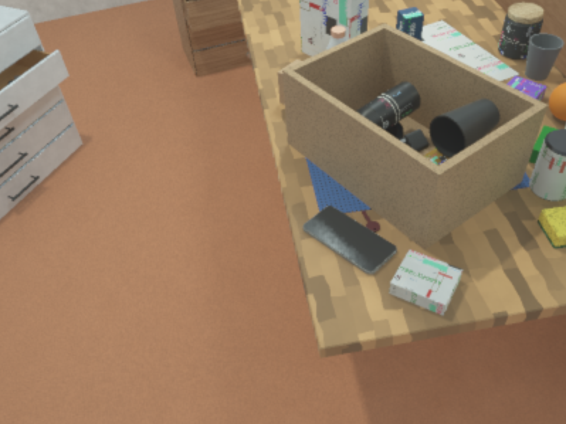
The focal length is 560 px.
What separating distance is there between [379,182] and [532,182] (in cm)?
29.3

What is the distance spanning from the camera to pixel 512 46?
4.258 ft

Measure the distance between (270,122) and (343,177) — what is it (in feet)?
0.85

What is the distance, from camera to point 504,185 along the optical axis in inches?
38.88

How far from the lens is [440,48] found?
1375 mm

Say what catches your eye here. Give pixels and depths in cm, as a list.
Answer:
- box (426, 281): 85.2 cm
- bottle (392, 105): 104.1 cm
- phone (351, 240): 94.6 cm
- cup (470, 122): 91.3 cm

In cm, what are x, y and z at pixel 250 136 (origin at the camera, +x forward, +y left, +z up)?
(237.7, 13.7, 32.0)

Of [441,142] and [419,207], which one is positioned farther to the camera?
[441,142]

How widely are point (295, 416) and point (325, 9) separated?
3.422 feet

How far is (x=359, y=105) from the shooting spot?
1209mm

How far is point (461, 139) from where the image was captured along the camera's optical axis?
3.214 ft

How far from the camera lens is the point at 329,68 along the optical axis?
108.7 cm

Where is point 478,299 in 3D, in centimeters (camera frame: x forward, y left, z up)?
(85.6, -30.5, -13.6)

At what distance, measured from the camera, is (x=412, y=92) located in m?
1.06

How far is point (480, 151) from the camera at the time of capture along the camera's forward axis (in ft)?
2.79

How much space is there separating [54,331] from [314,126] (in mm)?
1178
